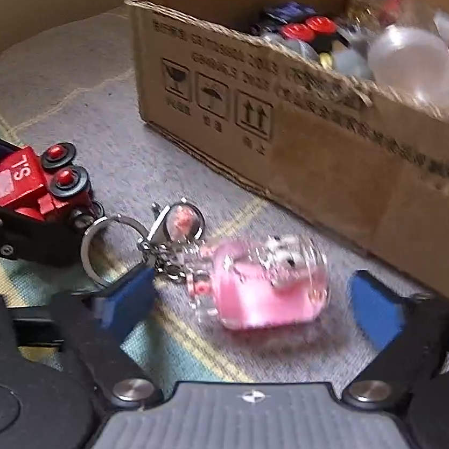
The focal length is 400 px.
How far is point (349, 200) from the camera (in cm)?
15.8
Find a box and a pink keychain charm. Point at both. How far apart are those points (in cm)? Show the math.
Box: at (426, 194), depth ≈ 13.2 cm
Pink keychain charm: at (244, 283), depth ≈ 12.3 cm
Offset across the image ≈ 7.0 cm
Depth offset = 13.2 − 12.3 = 0.9 cm
Straight-line distance = √(offset across the image² + depth offset²) = √(7.0² + 0.9²) = 7.1 cm
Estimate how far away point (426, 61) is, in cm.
19.7
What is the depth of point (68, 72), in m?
0.27
